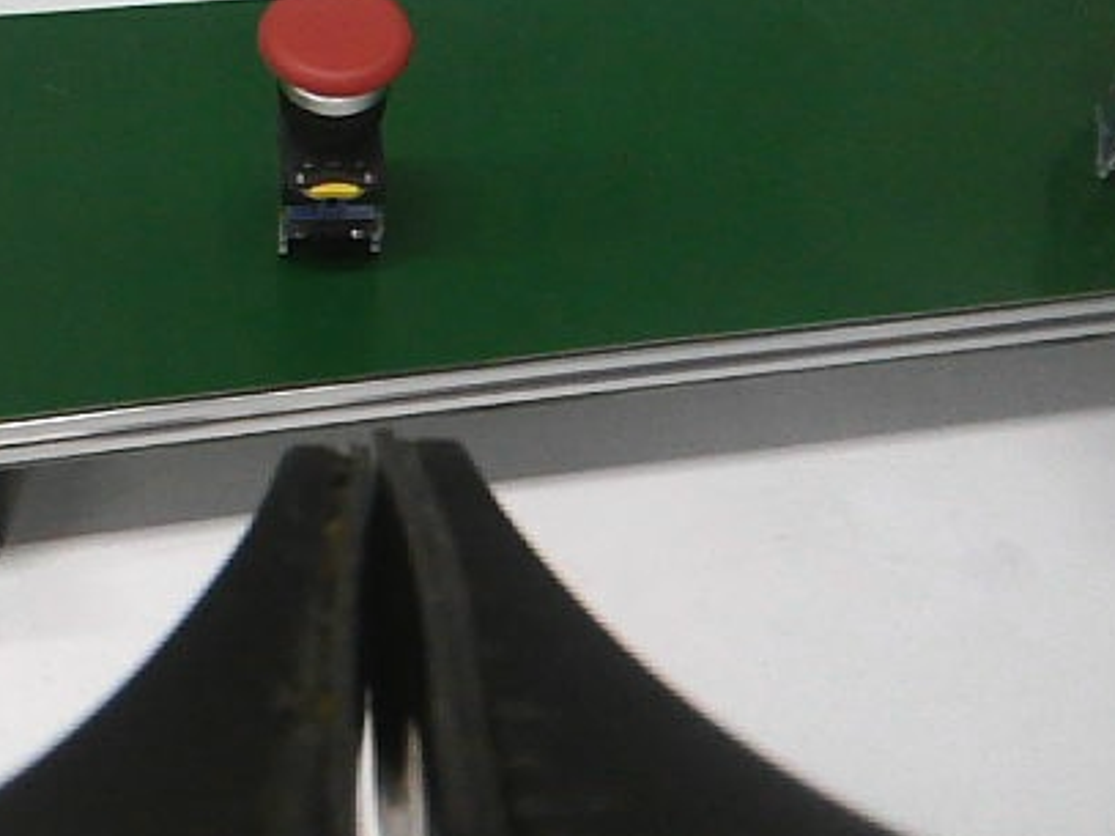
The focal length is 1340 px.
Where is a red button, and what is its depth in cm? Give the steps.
Position in the image: (338, 39)
Edges: (258, 38), (412, 38)
Size in the image = 412 − 258 = 154 px
Actual size ≈ 3.7 cm
Distance = focal length × actual size / size in the image = 1340 × 3.7 / 154 = 32.2 cm
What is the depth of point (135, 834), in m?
0.06
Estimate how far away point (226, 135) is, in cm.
40.7
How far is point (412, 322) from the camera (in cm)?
37.0
